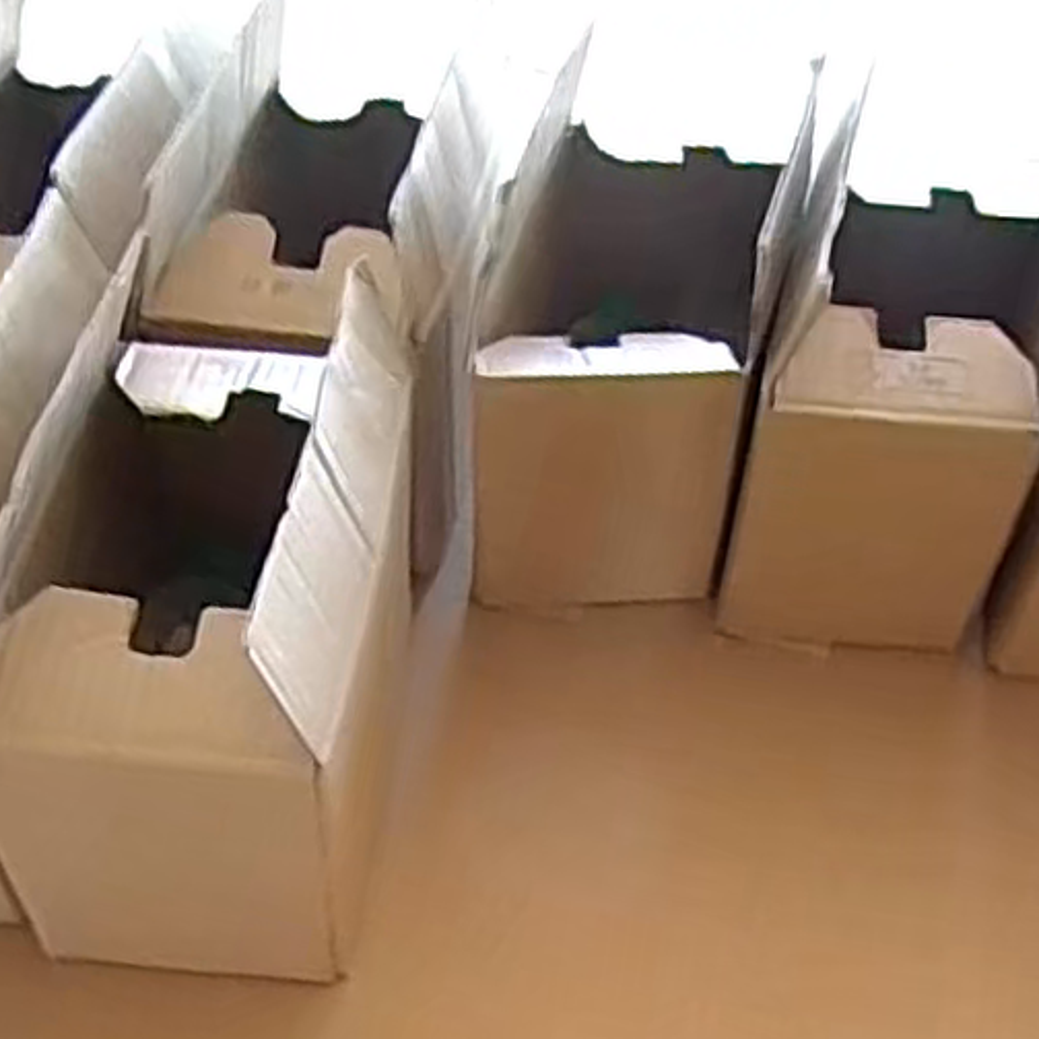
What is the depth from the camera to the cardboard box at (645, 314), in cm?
70.7
